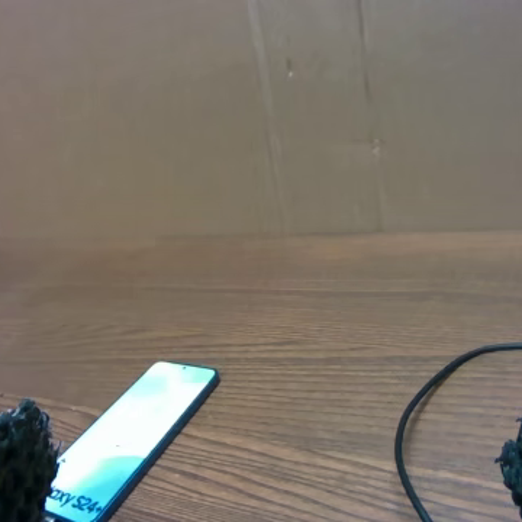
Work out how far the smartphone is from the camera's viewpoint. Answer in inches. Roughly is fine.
13
